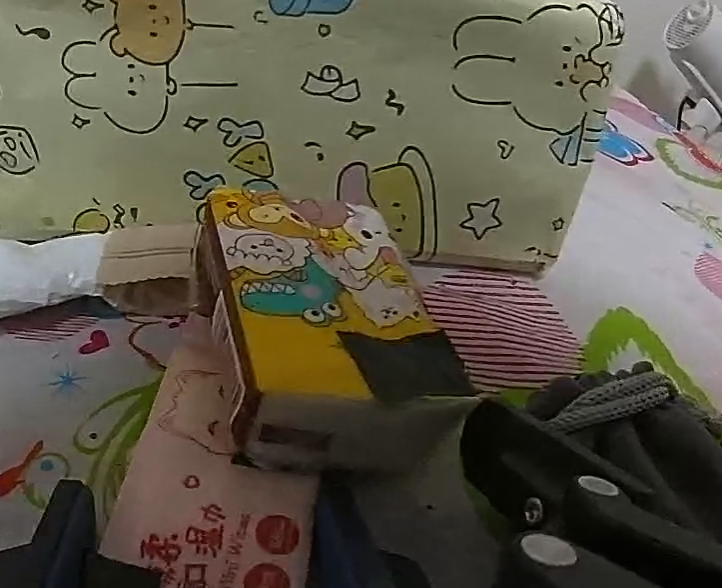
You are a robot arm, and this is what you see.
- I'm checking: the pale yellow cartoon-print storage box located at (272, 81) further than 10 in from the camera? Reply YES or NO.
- NO.
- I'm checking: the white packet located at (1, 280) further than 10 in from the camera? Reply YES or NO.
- NO.
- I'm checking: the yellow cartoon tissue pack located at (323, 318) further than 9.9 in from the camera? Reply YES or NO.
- NO.
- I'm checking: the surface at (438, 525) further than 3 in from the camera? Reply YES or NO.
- YES.
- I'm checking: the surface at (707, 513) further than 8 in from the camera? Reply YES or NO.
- NO.
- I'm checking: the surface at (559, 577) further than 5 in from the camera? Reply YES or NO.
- NO.
